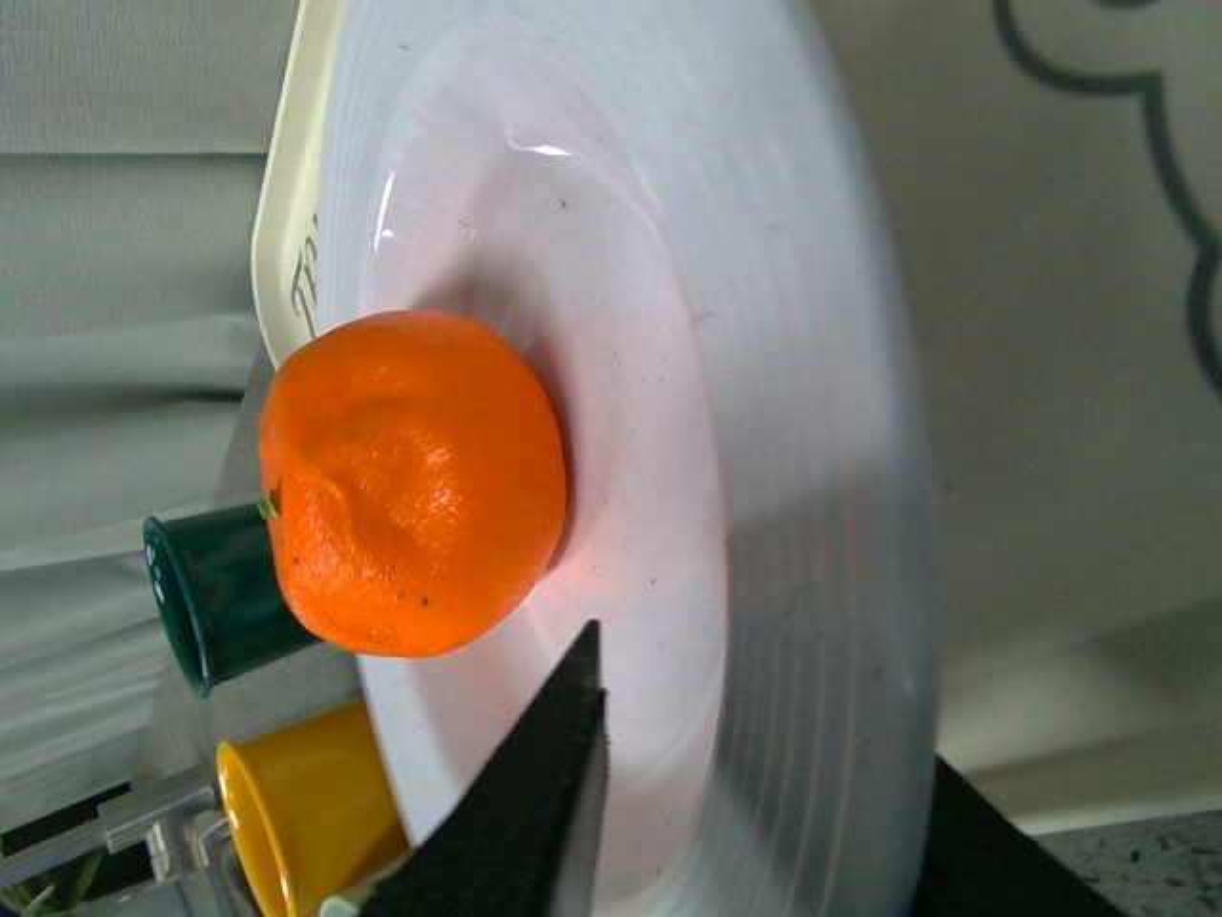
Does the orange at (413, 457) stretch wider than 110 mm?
No
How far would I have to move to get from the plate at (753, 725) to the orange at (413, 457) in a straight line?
83 mm
